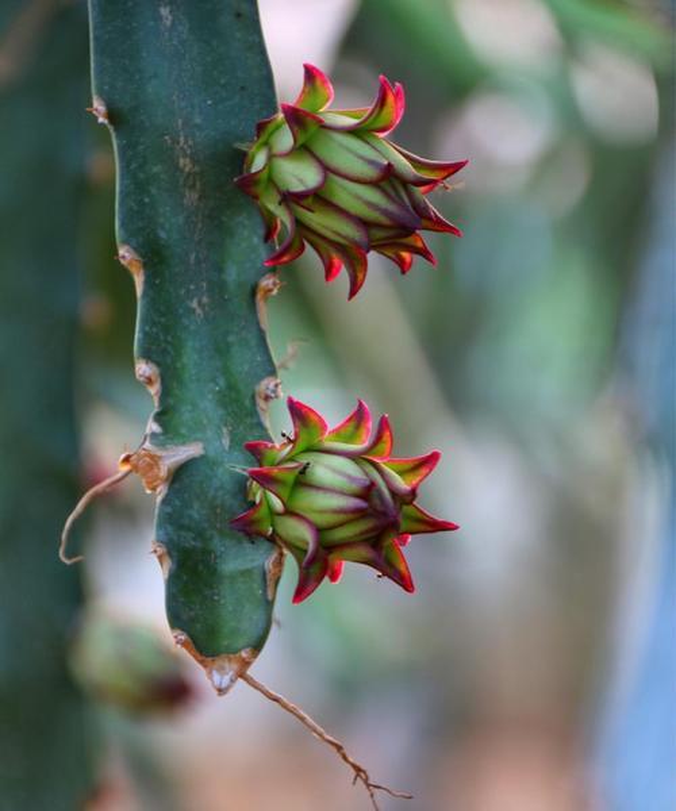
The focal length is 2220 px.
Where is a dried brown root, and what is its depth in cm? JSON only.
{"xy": [326, 740], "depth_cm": 52.8}
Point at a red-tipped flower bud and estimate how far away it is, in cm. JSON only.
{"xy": [344, 181], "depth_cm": 53.4}
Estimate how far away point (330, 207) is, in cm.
53.7
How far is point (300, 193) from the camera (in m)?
0.53
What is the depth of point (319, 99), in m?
0.54
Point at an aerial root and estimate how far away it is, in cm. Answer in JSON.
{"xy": [83, 507], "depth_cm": 54.8}
